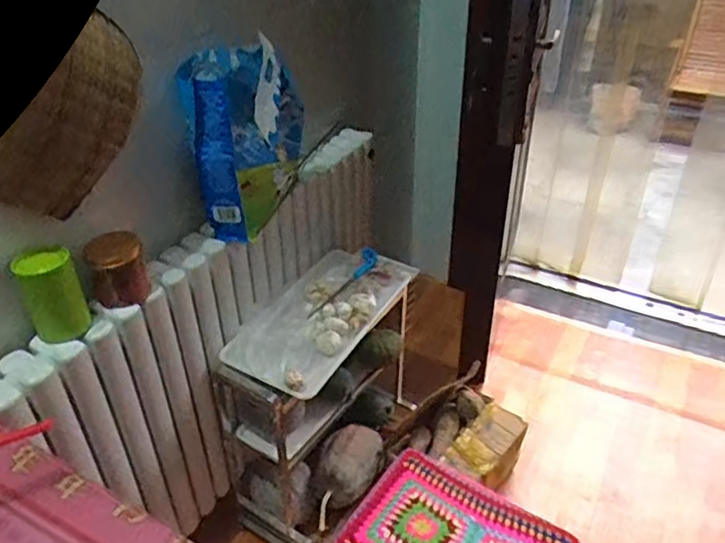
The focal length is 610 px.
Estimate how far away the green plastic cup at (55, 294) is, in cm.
98.0
